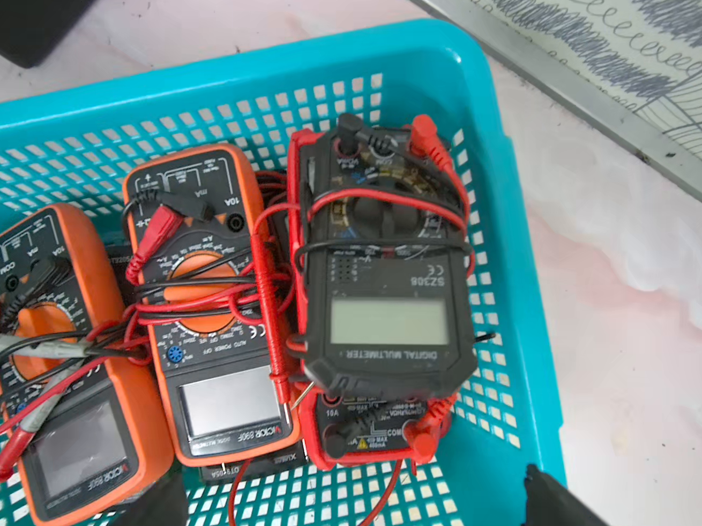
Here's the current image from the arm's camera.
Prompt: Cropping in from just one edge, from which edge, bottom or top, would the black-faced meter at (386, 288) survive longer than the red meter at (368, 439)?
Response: Bottom

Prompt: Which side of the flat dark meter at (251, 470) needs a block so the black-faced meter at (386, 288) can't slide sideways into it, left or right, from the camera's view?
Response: Right

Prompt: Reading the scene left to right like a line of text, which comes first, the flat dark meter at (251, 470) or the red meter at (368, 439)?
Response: The flat dark meter

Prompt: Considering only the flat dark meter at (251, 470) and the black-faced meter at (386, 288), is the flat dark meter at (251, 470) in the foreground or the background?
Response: The background

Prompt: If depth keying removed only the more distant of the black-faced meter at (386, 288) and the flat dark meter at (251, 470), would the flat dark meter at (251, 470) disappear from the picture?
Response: Yes

